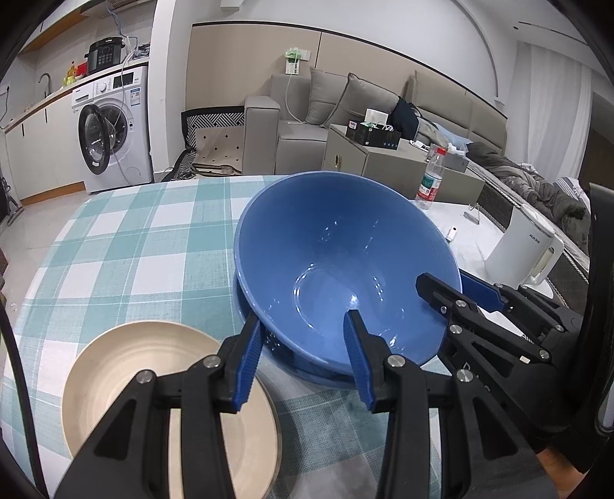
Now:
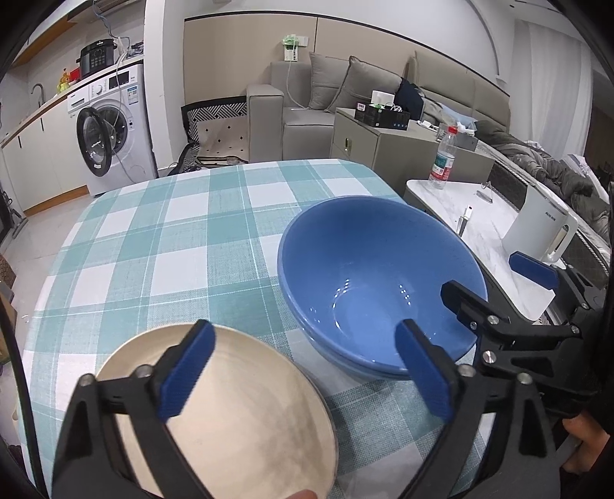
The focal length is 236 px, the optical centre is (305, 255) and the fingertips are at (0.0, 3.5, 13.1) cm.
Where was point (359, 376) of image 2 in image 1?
[313, 384]
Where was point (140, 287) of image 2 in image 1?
[122, 286]
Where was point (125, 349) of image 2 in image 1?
[100, 340]
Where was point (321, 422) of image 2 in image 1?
[264, 423]
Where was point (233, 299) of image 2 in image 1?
[204, 303]
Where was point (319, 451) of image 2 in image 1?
[254, 451]
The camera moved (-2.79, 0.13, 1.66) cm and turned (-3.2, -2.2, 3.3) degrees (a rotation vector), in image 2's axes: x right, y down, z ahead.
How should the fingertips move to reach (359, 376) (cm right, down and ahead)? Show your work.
Same point in image 1: (313, 384)
Lens distortion: too large to triangulate
Estimated depth ≈ 19.4 cm
Right of the camera ≈ 5.0 cm
Down from the camera ≈ 11.2 cm
From the fingertips = (right, down, depth) - fingertips = (5.0, 11.2, 19.4) - (0.0, 3.5, 13.1) = (5.0, 7.7, 6.3) cm
Would closing now pinch that exact spot? no
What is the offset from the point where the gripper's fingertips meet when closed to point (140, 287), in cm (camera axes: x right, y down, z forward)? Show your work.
Same point in image 1: (122, 286)
Lens distortion: too large to triangulate
Estimated depth ≈ 24.0 cm
Right of the camera ≈ -20.6 cm
Down from the camera ≈ 4.0 cm
From the fingertips = (right, down, depth) - fingertips = (-20.6, 4.0, 24.0) - (0.0, 3.5, 13.1) = (-20.6, 0.5, 10.9) cm
Would closing now pinch that exact spot? no
